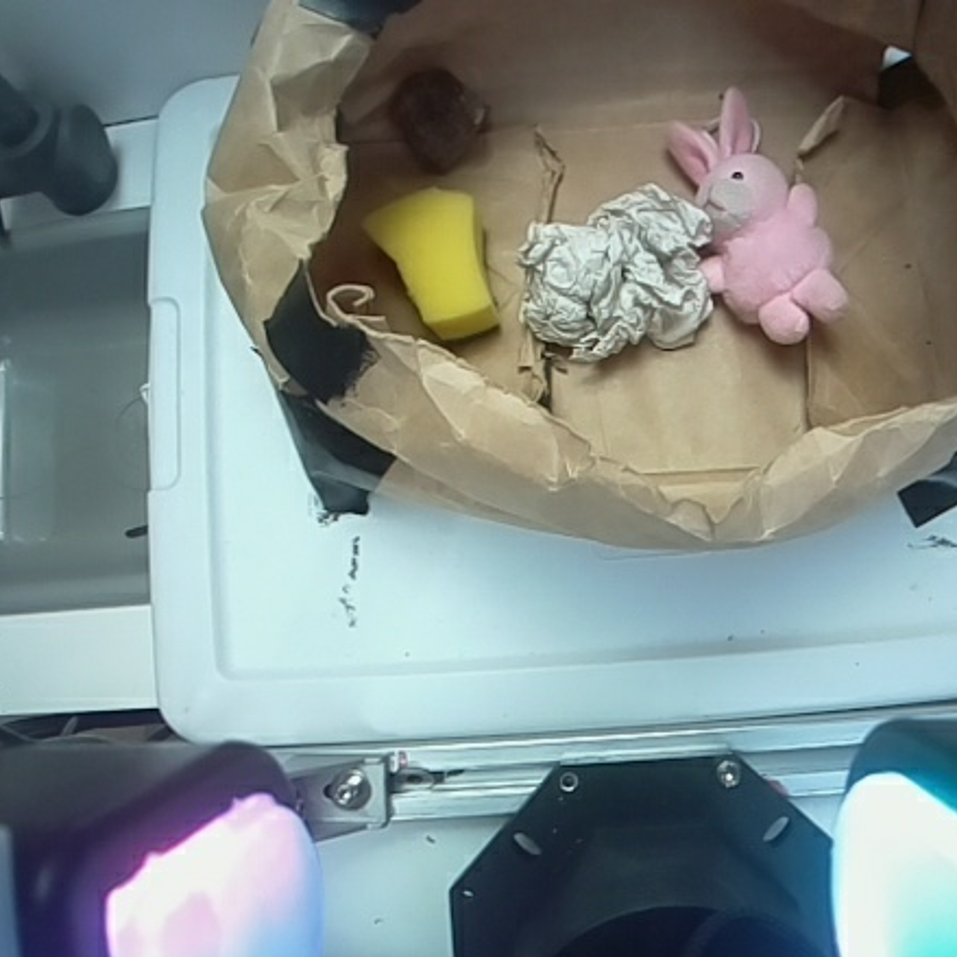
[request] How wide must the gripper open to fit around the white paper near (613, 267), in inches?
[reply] 2.6 inches
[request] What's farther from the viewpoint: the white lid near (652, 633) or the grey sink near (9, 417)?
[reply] the grey sink
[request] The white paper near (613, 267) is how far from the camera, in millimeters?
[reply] 250 millimeters
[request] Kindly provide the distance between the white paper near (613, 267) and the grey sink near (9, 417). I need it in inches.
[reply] 11.6 inches
